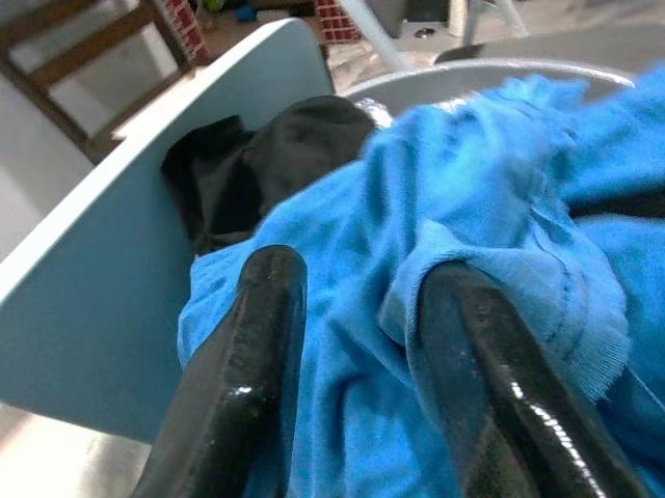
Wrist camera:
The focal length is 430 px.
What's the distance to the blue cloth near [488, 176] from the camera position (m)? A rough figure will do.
0.13 metres

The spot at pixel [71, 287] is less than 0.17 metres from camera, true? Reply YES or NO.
NO

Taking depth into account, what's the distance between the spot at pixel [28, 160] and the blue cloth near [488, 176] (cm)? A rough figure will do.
106 centimetres

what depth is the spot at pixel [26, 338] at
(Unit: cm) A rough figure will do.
23 centimetres

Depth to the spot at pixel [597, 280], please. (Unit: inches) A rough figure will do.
4 inches

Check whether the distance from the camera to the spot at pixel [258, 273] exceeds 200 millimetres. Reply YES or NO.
NO

